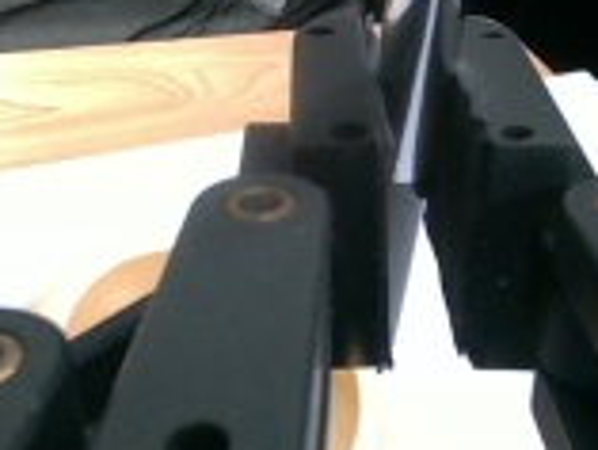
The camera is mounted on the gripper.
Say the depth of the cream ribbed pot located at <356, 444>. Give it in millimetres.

The depth is 213 millimetres.

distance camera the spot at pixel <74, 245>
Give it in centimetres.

The camera is 34.6 centimetres from the spot at pixel <74, 245>.

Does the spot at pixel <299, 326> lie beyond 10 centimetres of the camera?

No

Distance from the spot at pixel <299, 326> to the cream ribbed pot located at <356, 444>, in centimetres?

That's roughly 15.7 centimetres.

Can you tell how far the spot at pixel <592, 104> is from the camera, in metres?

It's about 0.620 metres away.

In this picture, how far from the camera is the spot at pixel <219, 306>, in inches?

Roughly 2.6 inches.

